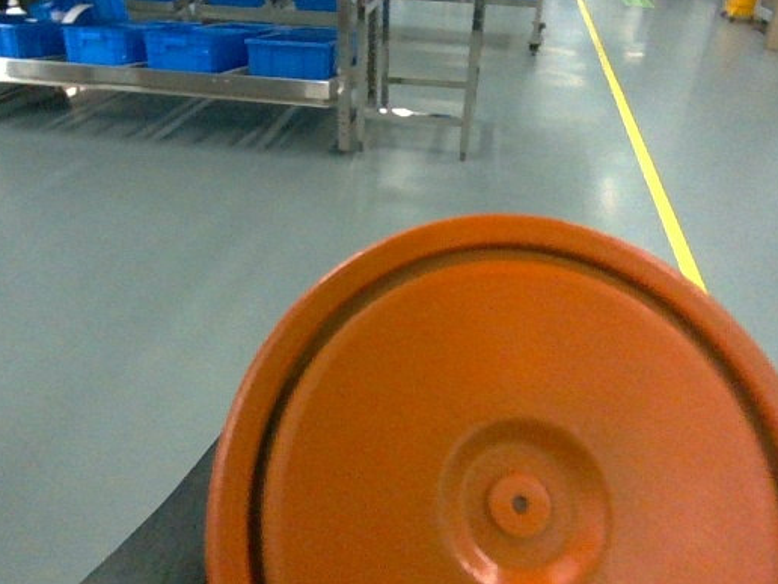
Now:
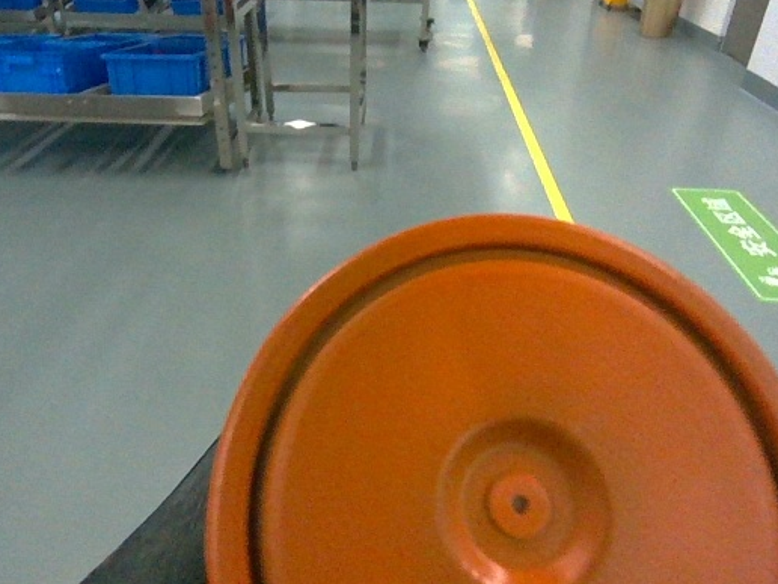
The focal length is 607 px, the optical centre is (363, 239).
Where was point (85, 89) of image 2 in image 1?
[227, 70]
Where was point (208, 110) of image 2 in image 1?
[333, 95]
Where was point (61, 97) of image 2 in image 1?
[206, 76]
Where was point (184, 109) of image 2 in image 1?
[312, 92]
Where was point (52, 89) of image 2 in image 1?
[199, 68]
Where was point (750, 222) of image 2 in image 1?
out of view
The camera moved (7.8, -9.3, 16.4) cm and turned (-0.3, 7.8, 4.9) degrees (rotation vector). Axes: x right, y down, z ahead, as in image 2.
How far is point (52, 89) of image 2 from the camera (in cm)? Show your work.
Same point in image 1: (199, 68)
Lens distortion: small
Without the rotation = (199, 68) rotated by (0.3, -7.8, -4.9) degrees = (91, 75)
Parallax in x = 91 - 52 = 39 px
Pixels from centre = 91 - 363 = -272 px
Depth = (focal length * move right - pixels from centre * move ahead) / parallax = (607 * 7.8 - (-272) * 16.4) / 39 = (4734.6 - (-4460.8)) / 39 = 9195.4 / 39 = 235.8 cm
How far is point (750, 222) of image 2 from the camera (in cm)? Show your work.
Same point in image 1: out of view, so can't triangulate
Depth: about 225.9 cm
